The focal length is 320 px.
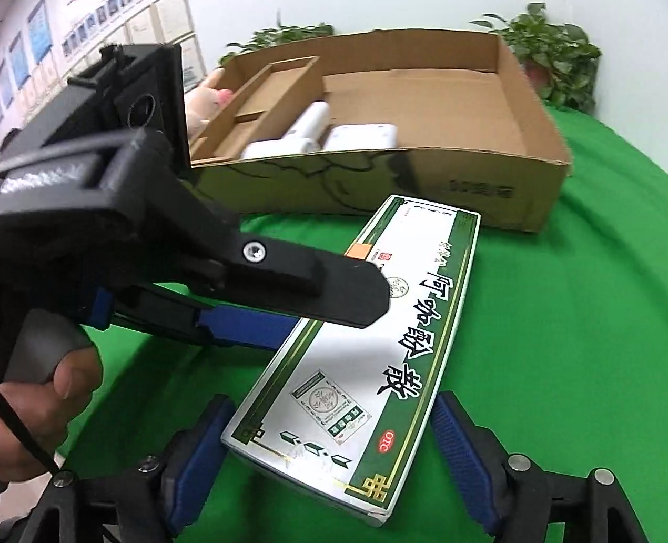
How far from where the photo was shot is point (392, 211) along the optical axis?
175mm

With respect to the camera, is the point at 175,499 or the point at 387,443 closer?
the point at 175,499

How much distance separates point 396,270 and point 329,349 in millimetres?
48

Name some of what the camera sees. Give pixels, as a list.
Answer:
- long flat medicine carton (369,335)
- cardboard box (532,120)
- table (621,314)

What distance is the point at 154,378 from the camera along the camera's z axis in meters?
0.15

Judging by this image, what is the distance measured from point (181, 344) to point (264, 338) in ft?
0.20

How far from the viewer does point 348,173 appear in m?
0.19

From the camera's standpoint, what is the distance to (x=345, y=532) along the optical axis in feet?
0.31

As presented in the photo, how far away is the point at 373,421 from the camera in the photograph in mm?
103

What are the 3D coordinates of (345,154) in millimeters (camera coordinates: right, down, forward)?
(7, -68, 180)

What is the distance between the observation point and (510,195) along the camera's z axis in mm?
169

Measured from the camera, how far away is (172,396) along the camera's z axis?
0.15 meters

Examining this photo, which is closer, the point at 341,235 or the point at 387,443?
the point at 387,443

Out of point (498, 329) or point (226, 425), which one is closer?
point (226, 425)

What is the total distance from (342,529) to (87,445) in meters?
0.15

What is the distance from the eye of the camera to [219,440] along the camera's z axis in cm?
9.2

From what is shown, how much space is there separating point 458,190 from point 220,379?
171 mm

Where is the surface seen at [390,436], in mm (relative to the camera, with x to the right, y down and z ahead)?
(20, 56, 99)
